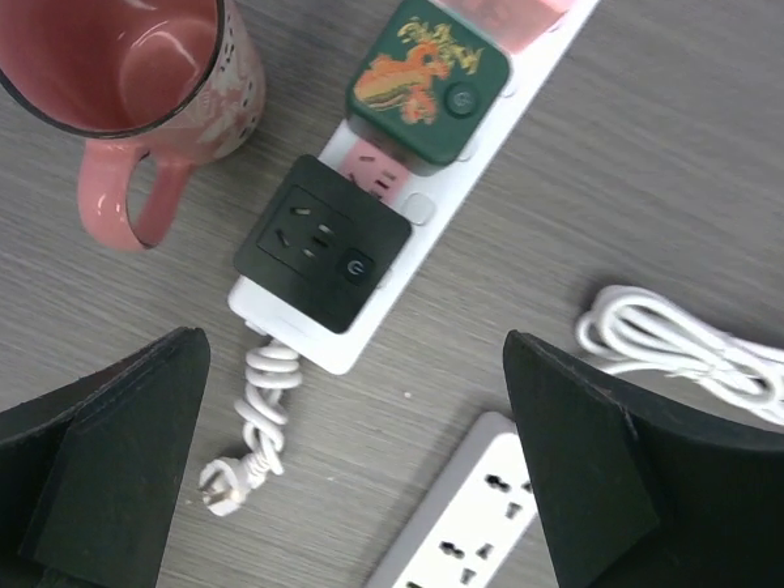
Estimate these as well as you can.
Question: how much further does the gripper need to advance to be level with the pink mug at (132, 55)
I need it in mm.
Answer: 197 mm in the pointing direction.

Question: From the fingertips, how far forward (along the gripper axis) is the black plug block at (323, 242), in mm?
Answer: Around 71 mm to go.

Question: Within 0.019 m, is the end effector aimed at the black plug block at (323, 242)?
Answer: no

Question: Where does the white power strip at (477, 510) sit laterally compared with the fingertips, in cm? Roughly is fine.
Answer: Approximately 7 cm right.

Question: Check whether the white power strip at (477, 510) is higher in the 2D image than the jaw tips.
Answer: No.

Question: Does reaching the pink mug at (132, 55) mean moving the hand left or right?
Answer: Left!

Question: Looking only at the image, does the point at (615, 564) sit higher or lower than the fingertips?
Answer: The point at (615, 564) is lower in the image.

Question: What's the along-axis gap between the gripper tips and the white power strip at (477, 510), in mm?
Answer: Looks like 5 mm.

